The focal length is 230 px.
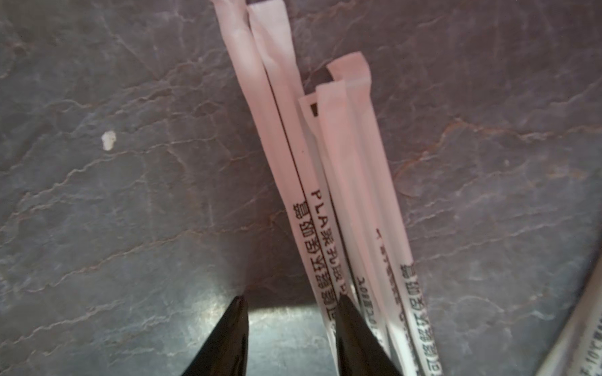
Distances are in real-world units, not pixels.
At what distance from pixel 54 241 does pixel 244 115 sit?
0.310ft

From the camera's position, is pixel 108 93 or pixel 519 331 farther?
pixel 519 331

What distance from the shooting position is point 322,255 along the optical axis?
102 mm

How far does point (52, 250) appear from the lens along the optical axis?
3.58 inches

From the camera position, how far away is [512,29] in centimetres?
9.6

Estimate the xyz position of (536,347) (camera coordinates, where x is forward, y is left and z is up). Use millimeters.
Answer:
(121, -116, -74)

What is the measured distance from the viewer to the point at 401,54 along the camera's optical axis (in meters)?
0.09

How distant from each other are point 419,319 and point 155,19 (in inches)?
6.50

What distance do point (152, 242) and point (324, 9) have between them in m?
0.11

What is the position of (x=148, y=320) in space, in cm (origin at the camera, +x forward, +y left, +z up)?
(10.0, 6.9, -5.5)

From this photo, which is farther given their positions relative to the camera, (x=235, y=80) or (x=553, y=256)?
(x=553, y=256)

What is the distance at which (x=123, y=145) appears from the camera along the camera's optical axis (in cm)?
8.8

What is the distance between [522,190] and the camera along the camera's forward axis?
0.11 meters

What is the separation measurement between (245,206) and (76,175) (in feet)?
0.23

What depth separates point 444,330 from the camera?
11.4 centimetres

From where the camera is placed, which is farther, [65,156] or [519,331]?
[519,331]

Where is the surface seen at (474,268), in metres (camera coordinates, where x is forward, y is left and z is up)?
(0.111, -0.080, -0.035)

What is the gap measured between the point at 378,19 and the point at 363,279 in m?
0.10

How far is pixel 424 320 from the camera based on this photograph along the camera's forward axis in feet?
0.37

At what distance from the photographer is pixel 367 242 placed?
0.10 metres

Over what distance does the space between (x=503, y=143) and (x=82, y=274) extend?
0.19m
